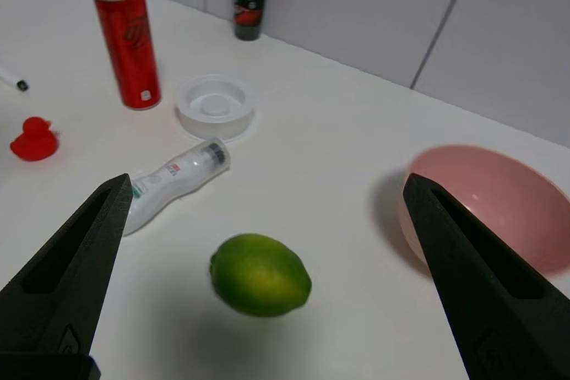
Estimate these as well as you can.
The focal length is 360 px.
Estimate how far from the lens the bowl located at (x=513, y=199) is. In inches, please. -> Somewhere near 14.0 in.
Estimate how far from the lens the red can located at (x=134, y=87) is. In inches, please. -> Somewhere near 17.9 in.
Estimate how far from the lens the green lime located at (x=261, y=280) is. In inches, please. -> Somewhere near 10.9 in.
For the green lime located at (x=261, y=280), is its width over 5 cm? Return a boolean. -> True
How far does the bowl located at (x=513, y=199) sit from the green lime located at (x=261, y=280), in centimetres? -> Just about 27.7 cm.
